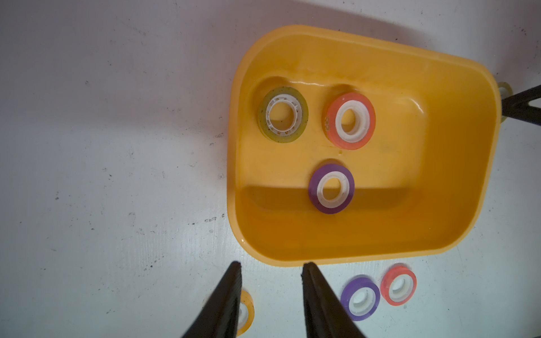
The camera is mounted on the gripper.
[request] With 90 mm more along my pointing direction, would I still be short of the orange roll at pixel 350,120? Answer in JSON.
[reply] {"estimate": true}
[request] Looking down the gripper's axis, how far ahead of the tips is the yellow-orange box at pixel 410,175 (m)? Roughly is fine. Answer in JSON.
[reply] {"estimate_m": 0.15}
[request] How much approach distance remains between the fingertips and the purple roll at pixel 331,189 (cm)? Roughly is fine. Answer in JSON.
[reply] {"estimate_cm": 12}
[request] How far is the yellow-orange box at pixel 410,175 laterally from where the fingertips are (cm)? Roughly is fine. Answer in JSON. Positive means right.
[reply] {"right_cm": 18}
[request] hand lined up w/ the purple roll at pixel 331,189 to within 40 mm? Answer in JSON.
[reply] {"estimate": false}
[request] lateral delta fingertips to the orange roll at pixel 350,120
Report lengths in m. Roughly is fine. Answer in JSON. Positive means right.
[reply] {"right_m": 0.09}
